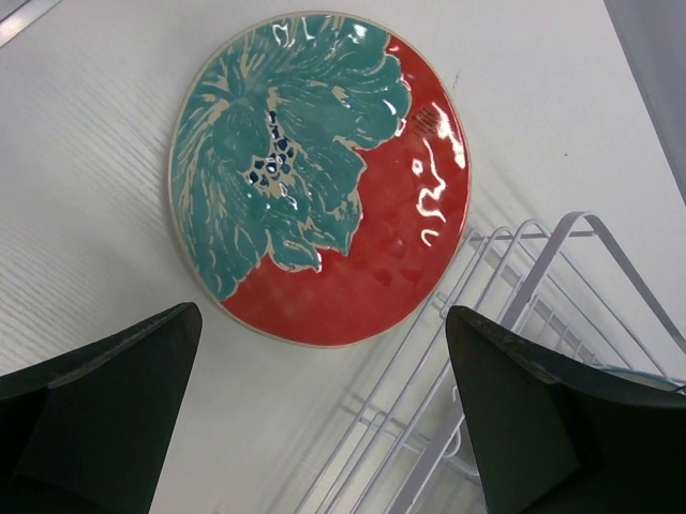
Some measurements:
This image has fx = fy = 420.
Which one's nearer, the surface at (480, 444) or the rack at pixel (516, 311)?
The surface at (480, 444).

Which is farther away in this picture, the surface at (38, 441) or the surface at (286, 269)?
The surface at (286, 269).

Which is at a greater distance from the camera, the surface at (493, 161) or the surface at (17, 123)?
The surface at (493, 161).

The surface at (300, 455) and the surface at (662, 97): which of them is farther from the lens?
The surface at (662, 97).

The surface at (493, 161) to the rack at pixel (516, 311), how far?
About 6.8 inches.

